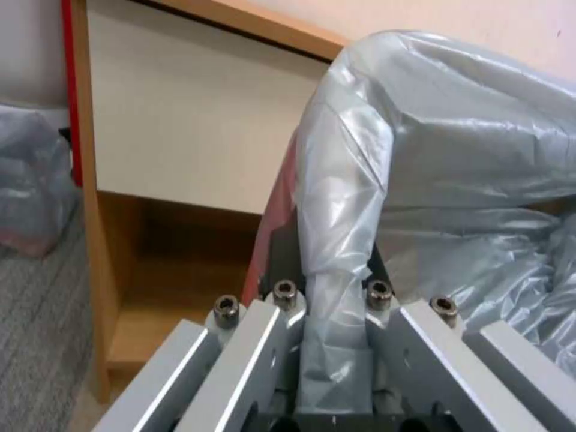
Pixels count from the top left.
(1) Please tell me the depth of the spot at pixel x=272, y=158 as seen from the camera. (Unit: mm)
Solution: Roughly 328 mm
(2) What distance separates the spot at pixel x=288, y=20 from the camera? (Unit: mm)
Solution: Roughly 271 mm
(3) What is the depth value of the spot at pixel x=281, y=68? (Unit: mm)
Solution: Roughly 289 mm
